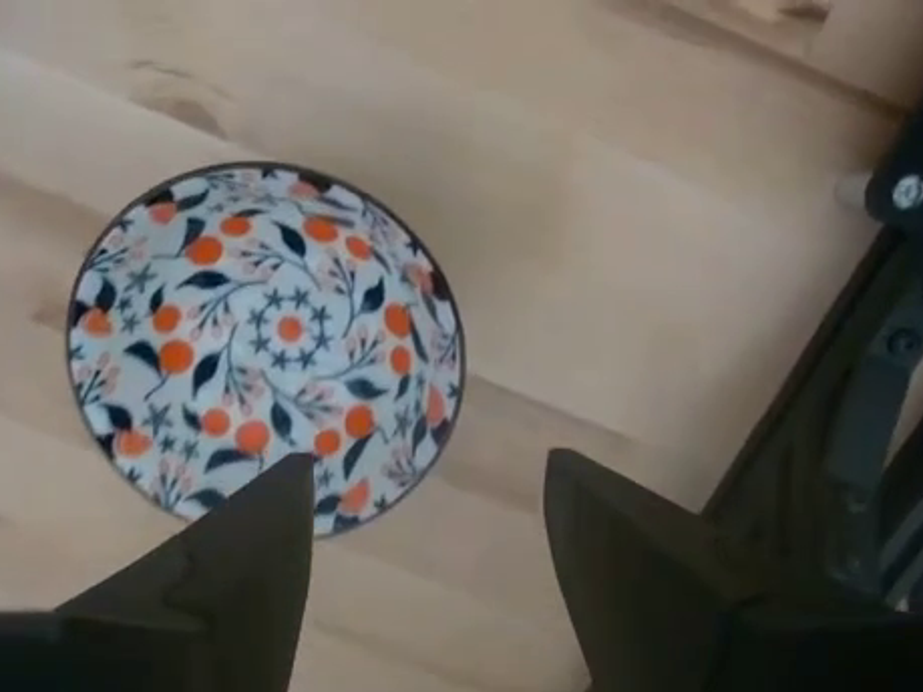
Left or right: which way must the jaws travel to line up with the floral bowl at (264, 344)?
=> left
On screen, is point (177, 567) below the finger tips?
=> Yes.
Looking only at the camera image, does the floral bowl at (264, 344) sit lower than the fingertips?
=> No.
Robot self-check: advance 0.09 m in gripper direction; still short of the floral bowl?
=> Yes.
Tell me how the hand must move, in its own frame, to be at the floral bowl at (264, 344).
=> 0.051 m to the left, 0.022 m down, 0.132 m forward.
